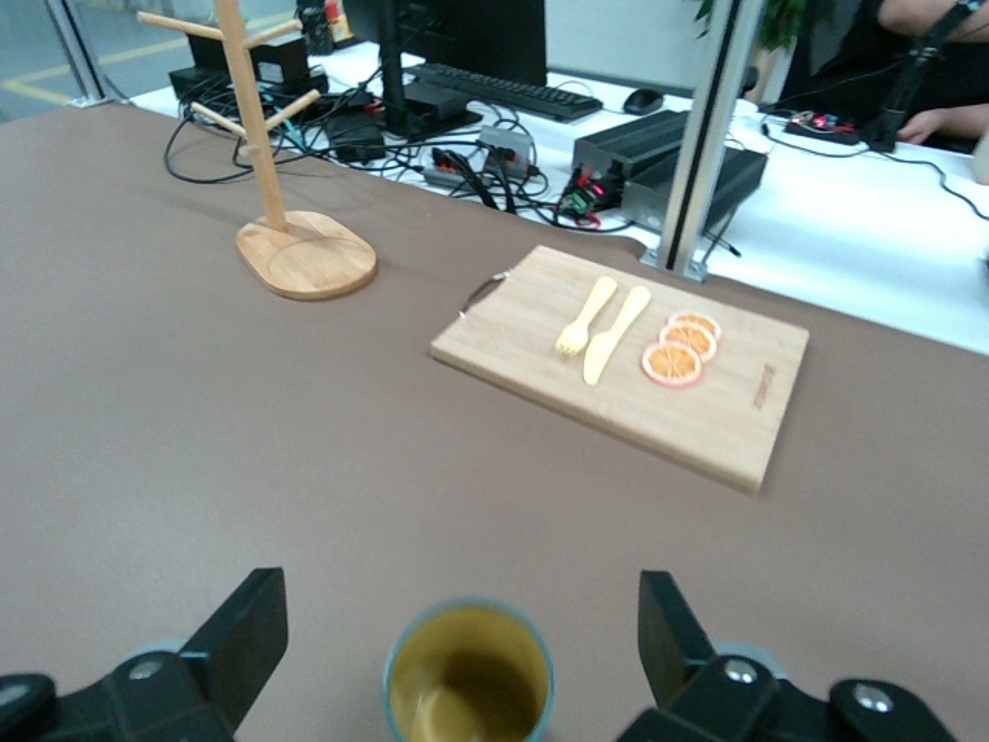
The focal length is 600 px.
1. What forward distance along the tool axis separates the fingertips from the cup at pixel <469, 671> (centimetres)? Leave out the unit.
18.2
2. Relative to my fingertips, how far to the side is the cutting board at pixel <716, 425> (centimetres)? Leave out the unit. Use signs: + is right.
20.3
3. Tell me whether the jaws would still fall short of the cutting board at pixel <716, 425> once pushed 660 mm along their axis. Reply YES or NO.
NO
